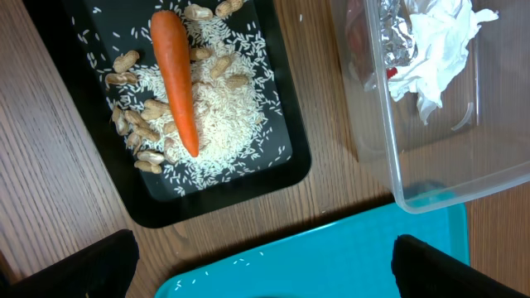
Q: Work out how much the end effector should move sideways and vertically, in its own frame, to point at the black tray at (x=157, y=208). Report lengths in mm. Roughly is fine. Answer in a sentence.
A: The gripper should go 118 millimeters left and 114 millimeters down.
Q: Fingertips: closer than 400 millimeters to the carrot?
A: yes
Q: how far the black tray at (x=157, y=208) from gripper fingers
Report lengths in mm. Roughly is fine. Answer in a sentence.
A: That's about 232 millimeters.
